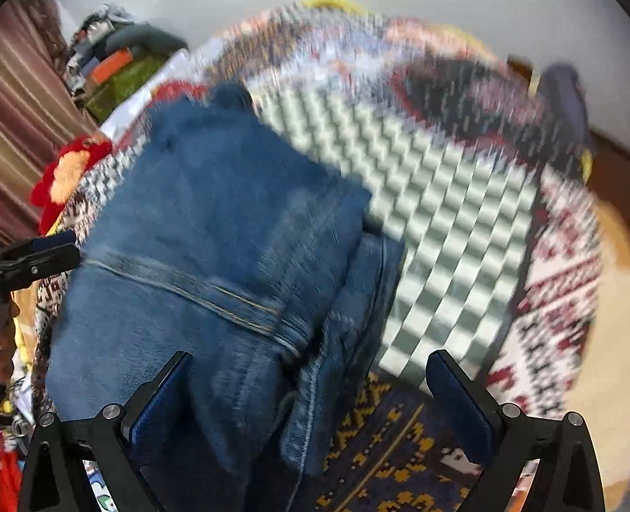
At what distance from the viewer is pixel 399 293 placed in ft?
0.552

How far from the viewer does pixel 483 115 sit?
0.219 metres

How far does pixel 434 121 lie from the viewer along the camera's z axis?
8.82 inches

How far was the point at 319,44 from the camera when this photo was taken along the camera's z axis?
0.369 metres

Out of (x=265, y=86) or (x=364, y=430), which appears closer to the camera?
(x=364, y=430)

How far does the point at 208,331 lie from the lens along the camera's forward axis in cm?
10.8

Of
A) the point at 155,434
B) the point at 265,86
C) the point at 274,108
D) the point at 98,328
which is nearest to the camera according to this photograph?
the point at 155,434

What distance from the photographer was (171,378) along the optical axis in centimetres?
8.2

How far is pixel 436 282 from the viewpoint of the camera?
0.164 m

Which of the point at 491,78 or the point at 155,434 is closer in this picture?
the point at 155,434

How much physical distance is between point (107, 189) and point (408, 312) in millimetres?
462

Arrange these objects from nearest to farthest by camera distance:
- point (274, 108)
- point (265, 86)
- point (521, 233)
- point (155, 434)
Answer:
point (155, 434) → point (521, 233) → point (274, 108) → point (265, 86)

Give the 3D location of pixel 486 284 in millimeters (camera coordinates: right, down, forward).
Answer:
(113, 17, 153)

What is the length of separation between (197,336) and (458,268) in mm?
160

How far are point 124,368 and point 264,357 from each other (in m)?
0.071

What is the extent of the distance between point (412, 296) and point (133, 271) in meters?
0.167

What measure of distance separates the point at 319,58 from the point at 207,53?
0.944 ft

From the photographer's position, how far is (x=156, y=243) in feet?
0.426

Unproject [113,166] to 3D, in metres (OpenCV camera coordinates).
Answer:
(-0.339, -0.158, 0.350)

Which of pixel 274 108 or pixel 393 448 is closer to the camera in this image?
pixel 393 448

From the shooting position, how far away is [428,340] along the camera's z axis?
15.2 centimetres

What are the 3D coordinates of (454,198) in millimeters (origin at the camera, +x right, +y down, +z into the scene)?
(107, -45, 188)

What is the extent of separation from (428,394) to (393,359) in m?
0.032
